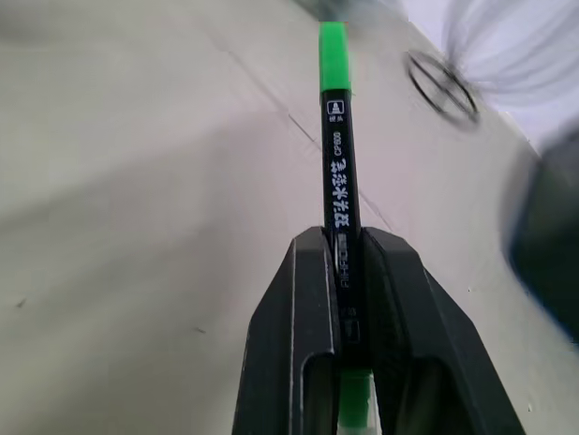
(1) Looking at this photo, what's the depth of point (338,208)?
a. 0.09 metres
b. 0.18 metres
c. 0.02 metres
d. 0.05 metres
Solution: a
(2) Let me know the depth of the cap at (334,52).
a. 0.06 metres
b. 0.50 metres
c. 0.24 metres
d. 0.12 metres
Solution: d
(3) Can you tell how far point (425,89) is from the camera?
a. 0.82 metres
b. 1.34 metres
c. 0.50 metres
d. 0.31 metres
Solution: c
